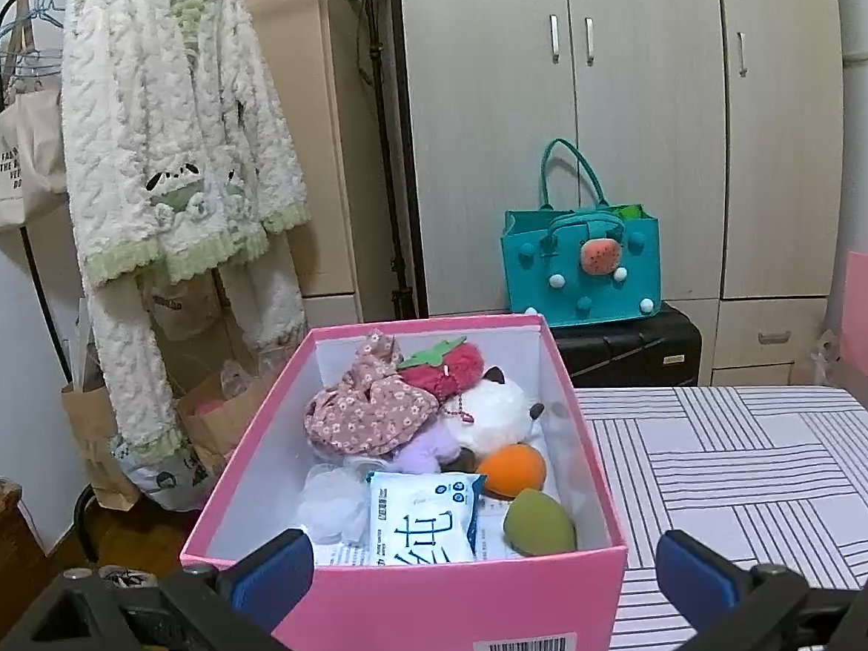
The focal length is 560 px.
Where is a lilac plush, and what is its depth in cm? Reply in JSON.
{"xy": [422, 454], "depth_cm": 39.7}
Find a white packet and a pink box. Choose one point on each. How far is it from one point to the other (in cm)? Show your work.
White packet: at (422, 520), depth ~ 35.2 cm
Pink box: at (429, 617), depth ~ 23.2 cm
Difference across the image ~ 2.4 cm
Depth difference = 35.2 - 23.2 = 12.0 cm
Total distance = sqrt(difference across the image**2 + depth difference**2) = sqrt(2.4**2 + 12.0**2) = 12.2 cm
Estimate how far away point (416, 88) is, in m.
0.968
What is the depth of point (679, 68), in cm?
95.2
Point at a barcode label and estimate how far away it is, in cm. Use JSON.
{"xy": [533, 650], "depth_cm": 24.9}
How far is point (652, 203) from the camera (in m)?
1.099
